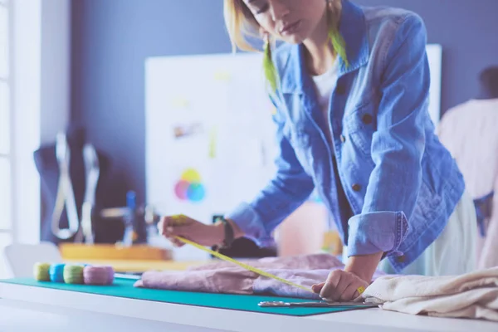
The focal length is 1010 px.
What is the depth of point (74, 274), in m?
2.548
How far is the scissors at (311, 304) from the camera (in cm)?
197.8
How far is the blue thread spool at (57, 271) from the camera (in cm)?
259.0
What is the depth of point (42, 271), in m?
2.606
